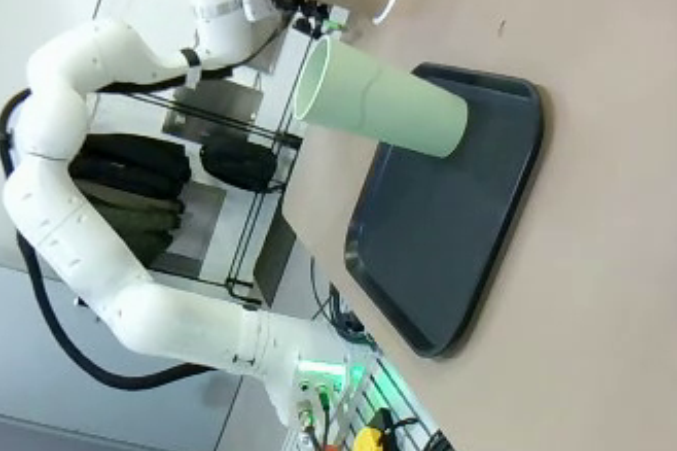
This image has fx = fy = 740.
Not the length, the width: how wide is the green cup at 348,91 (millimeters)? Probably around 68 millimeters.
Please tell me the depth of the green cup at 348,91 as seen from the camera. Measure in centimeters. The depth is 66.5 centimeters.
